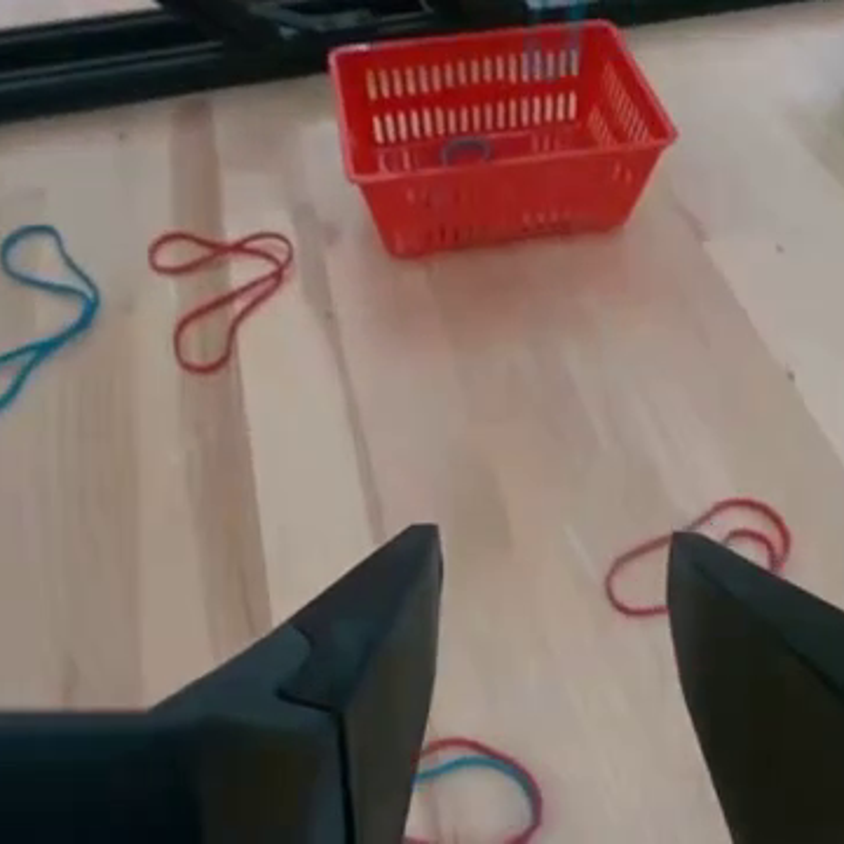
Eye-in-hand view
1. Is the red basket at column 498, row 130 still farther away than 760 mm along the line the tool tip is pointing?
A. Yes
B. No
B.
